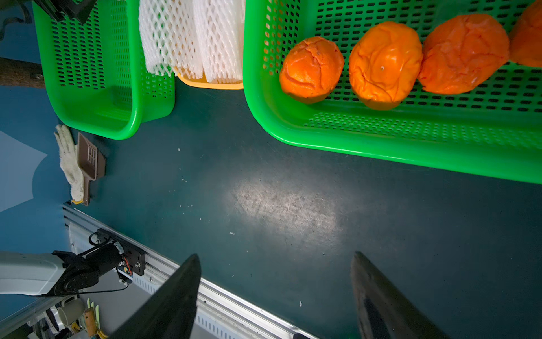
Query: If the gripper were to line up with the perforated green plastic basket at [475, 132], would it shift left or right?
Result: right
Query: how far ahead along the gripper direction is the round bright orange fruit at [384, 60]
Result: 14.0 cm
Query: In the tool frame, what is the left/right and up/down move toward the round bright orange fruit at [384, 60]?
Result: 10.7 cm to the right, 8.6 cm up
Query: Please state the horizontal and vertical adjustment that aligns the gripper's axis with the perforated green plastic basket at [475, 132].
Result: 19.2 cm to the right, 2.9 cm up
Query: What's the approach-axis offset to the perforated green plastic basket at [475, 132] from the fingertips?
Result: 11.1 cm
